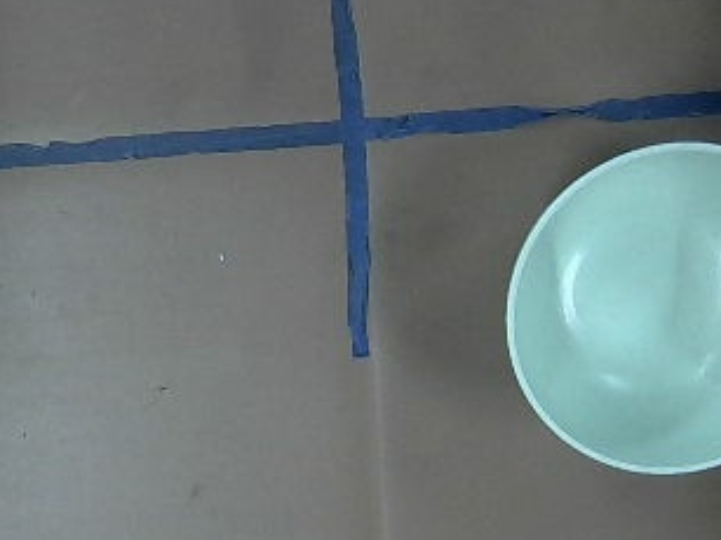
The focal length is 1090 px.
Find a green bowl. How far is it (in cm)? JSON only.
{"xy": [677, 292], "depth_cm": 48.4}
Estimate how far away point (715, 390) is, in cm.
47.5
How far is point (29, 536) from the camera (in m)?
0.511
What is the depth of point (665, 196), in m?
0.466
